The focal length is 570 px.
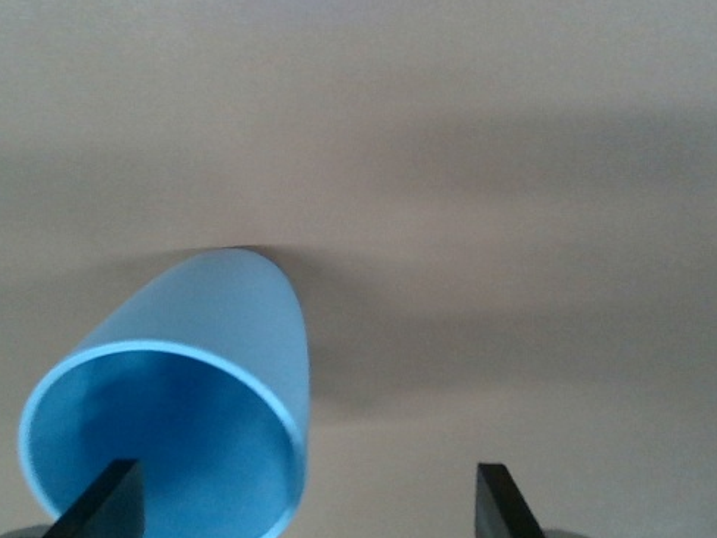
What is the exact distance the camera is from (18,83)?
0.21m

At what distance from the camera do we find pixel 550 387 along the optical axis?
0.27 m

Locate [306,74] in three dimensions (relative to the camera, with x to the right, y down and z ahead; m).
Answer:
(-0.020, -0.074, 0.215)

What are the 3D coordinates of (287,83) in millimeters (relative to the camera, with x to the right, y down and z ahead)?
(-27, -71, 216)

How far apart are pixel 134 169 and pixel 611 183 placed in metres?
0.19

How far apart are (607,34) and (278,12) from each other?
0.12 metres

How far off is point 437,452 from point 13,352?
0.679 ft

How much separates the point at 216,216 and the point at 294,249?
35 mm

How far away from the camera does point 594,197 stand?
23.5 cm

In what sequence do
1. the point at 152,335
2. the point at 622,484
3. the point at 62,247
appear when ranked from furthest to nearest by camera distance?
the point at 622,484, the point at 62,247, the point at 152,335

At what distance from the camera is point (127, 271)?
245 mm

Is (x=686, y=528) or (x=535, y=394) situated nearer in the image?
(x=535, y=394)

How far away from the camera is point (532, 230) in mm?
240

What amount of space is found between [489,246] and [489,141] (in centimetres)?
4.4

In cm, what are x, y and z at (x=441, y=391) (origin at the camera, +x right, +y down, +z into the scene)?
(3.9, 5.8, 27.0)

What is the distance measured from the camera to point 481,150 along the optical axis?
8.94 inches

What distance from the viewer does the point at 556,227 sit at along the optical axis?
23.9 centimetres

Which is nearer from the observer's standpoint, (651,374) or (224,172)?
(224,172)

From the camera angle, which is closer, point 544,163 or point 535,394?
point 544,163

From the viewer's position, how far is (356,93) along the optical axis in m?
0.22

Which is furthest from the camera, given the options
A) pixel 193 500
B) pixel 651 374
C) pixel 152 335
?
pixel 651 374

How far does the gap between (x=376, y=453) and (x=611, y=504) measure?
0.422 ft

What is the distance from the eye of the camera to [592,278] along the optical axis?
248 millimetres
